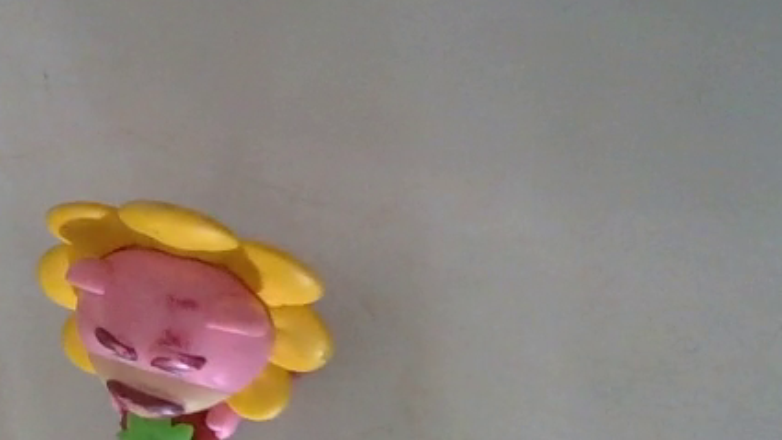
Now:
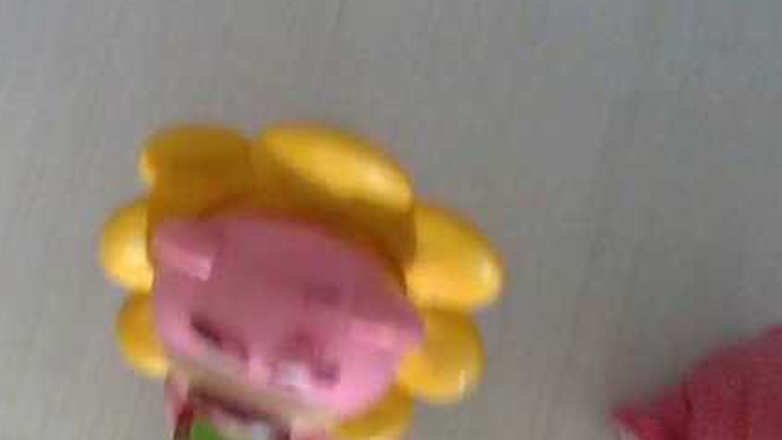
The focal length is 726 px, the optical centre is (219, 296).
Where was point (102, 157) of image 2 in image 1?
out of view
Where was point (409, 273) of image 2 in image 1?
moved
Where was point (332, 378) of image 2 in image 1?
moved
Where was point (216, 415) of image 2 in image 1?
moved
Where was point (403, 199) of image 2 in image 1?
moved
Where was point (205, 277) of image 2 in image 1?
moved
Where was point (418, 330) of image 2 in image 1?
moved
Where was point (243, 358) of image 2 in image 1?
moved
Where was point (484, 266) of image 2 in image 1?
moved
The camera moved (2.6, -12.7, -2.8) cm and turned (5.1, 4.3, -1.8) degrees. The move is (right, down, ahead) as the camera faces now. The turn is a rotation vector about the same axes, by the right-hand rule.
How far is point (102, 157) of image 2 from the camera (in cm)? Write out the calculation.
In image 1: out of view, so can't triangulate
Estimated depth ≈ 14.9 cm
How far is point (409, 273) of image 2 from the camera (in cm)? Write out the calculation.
In image 1: it moved, so can't triangulate
Estimated depth ≈ 9.2 cm
